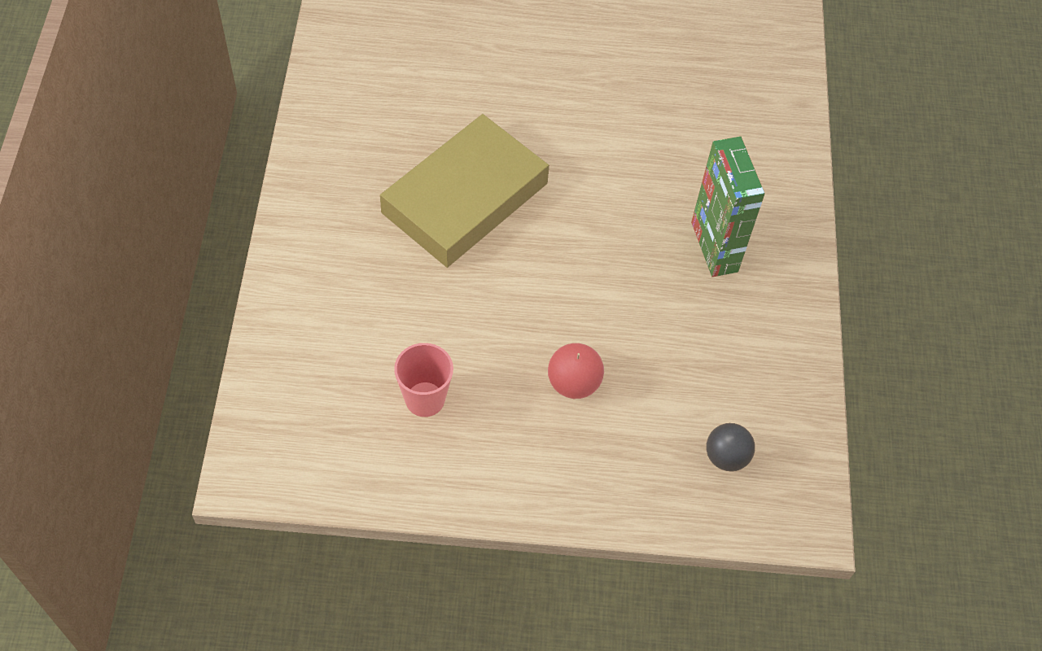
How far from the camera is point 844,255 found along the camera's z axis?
99.04 inches

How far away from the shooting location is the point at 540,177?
174.4 cm

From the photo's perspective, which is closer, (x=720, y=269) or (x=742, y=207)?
(x=742, y=207)

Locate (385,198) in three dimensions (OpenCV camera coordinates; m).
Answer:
(-0.173, -0.163, 1.699)

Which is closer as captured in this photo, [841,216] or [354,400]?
[354,400]

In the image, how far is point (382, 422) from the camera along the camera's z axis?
1585 millimetres

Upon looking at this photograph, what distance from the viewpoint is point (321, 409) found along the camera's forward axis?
5.218 feet

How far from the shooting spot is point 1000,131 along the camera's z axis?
268.5 cm

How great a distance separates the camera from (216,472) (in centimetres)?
154.4

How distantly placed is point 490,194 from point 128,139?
2.008 ft

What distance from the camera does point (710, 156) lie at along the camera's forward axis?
1.624 m

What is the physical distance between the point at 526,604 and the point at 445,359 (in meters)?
0.726

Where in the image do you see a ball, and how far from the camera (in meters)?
(730, 447), 1.529 meters

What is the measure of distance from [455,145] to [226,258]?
84.8 cm

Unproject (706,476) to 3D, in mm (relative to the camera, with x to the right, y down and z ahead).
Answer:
(218, 178, 1568)

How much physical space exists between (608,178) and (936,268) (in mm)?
990

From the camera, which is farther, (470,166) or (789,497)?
(470,166)

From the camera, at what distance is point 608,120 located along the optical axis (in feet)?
6.016
